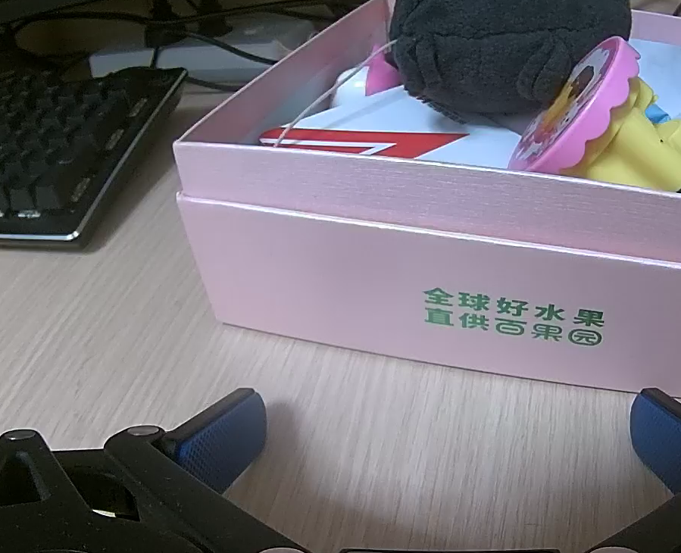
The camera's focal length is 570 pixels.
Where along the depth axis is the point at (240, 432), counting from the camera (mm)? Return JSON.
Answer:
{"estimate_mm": 133}
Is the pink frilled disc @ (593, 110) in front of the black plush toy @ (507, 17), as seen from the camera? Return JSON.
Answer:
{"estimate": true}
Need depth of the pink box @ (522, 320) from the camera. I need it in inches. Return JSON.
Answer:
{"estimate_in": 5.6}
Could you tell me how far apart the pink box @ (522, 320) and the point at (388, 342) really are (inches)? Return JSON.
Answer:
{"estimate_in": 1.6}
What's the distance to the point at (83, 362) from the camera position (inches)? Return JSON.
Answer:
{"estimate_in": 7.5}
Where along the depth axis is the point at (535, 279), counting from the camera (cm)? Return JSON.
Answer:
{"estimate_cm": 13.3}
